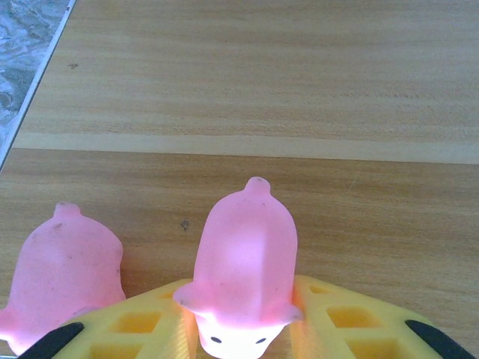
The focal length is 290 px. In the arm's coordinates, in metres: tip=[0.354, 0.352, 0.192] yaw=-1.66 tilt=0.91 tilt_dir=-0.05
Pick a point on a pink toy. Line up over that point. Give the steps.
Pink toy: pixel (238, 295)
Where the gripper would land: (243, 290)
Gap right in the picture ≈ -0.001 m
Gap up in the picture ≈ -0.004 m
Picture right, in the arm's axes = (cos(yaw), sin(yaw)) = (cos(-1.66), sin(-1.66)) = (-0.089, -0.996)
Picture up, in the arm's axes = (-sin(yaw), cos(yaw)) = (0.996, -0.089)
Move = gap right · picture right + gap up · picture up = -0.001 · (-0.089, -0.996) + (-0.004) · (0.996, -0.089) = (-0.004, 0.001) m
Target = tip + move = (0.354, 0.352) + (-0.004, 0.001) = (0.350, 0.353) m
Length of the move = √((-0.004)² + 0.001²) = 0.004 m
Lined up before the move (within 0.02 m)? 0.004 < 0.02, so yes
